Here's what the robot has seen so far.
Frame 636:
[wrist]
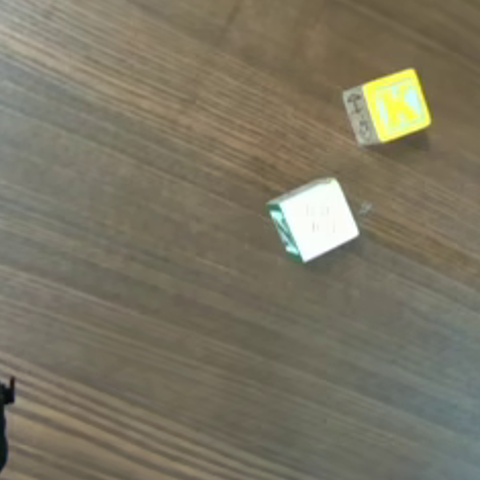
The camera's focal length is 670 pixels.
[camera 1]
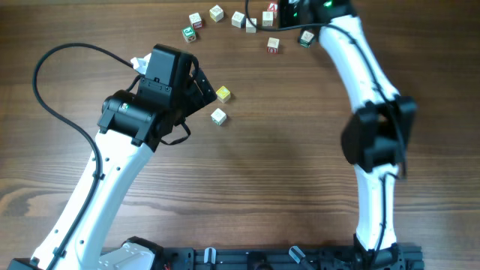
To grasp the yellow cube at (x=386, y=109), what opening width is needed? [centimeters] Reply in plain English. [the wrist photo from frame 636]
Approximately 3.8 cm.

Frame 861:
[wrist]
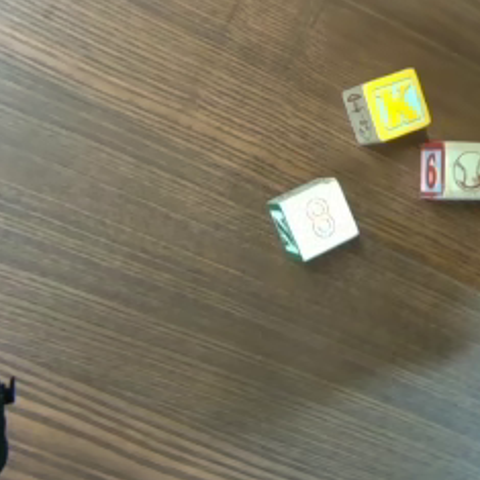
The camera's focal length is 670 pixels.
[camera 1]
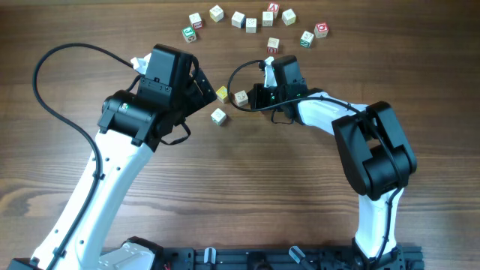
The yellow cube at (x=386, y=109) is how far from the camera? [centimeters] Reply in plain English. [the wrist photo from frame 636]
Around 32.2 cm.

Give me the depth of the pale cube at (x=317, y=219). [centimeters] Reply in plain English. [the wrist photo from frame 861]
30.7 cm from the camera.

